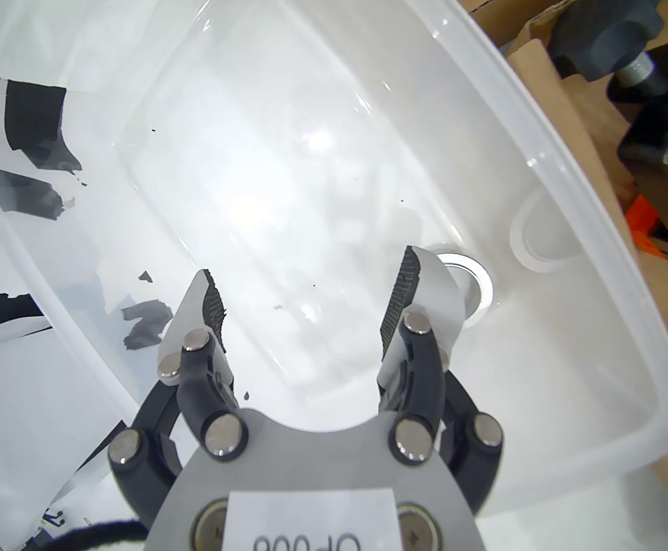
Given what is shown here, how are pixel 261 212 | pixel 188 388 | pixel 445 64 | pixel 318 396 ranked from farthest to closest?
pixel 318 396, pixel 261 212, pixel 445 64, pixel 188 388

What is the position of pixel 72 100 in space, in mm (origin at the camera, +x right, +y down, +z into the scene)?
(-184, -121, 165)

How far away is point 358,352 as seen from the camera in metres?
0.186

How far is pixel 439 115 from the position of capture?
13.2cm

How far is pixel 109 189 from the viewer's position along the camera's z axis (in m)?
0.179

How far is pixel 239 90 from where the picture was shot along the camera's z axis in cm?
16.0

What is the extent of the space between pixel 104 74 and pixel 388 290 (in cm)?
27.7

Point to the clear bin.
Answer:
(573,355)

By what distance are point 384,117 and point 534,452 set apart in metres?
0.255

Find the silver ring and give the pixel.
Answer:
(479, 297)

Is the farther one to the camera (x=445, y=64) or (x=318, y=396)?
(x=318, y=396)

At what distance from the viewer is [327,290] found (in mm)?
180

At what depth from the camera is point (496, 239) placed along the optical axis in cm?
14.1

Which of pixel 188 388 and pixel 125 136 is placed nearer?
pixel 188 388

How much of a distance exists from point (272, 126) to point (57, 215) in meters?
0.137

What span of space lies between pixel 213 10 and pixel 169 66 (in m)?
0.049

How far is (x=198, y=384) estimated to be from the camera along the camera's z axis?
0.070 meters

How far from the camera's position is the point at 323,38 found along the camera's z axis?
0.139 m

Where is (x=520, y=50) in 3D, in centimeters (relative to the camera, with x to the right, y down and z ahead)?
(5.8, -6.4, 6.7)
